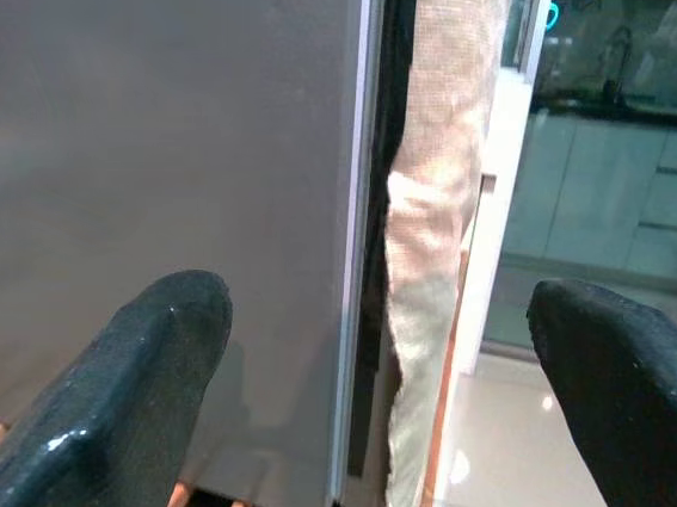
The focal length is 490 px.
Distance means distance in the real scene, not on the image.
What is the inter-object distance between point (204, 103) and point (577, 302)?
0.605 feet

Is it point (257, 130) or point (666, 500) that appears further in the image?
point (257, 130)

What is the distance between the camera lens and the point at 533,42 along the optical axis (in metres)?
1.05

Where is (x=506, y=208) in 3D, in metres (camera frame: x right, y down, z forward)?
(0.396, -0.107, 1.144)

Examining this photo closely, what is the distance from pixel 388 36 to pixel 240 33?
0.201 ft

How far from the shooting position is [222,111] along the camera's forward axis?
8.57 inches

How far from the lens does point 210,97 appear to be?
8.51 inches

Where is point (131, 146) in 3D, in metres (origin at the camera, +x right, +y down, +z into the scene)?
(-0.102, -0.053, 0.240)

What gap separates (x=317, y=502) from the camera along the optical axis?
1.010ft

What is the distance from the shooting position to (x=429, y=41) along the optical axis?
0.636ft

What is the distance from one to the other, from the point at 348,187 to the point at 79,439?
0.563 feet

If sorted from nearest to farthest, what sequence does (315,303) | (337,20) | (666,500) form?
(666,500)
(337,20)
(315,303)

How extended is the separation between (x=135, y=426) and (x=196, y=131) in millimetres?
186

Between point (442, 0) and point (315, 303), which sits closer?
point (442, 0)

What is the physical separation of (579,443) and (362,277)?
0.15 m

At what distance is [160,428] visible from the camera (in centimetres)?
6.9

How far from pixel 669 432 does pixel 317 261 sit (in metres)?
0.18

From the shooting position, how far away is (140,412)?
6.3cm

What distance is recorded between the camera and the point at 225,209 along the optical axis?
0.24m

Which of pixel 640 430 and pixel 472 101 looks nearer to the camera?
pixel 640 430

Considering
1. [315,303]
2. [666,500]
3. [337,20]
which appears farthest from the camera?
[315,303]

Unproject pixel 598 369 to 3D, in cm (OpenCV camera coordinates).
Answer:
(4.1, 1.8, 7.8)

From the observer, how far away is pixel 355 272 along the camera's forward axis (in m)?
0.23
